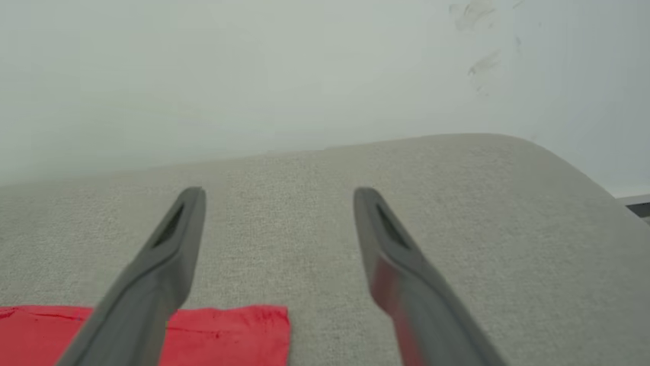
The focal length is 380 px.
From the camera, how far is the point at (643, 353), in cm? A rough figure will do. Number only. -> 24
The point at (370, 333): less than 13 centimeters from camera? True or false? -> false
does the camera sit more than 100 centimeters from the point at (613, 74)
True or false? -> false
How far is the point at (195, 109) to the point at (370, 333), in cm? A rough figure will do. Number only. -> 48
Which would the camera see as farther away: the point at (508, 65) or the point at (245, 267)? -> point at (508, 65)
